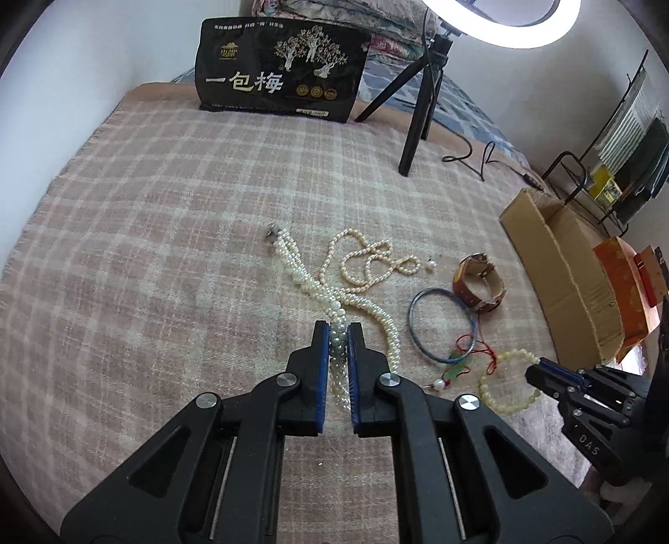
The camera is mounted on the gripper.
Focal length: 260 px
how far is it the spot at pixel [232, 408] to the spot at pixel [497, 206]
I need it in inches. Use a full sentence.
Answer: A string stretched from the spot at pixel [232, 408] to the spot at pixel [497, 206] would measure 16.2 in.
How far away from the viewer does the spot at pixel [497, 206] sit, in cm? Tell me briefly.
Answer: The depth of the spot at pixel [497, 206] is 33.5 cm.
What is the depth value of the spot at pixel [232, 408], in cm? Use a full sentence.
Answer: The distance between the lens and the spot at pixel [232, 408] is 6.2 cm.
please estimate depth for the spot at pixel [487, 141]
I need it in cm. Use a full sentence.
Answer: The distance between the lens and the spot at pixel [487, 141] is 53.8 cm.
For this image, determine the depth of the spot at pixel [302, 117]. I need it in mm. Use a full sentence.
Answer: The range from the camera to the spot at pixel [302, 117] is 325 mm.
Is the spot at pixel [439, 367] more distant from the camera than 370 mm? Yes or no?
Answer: no
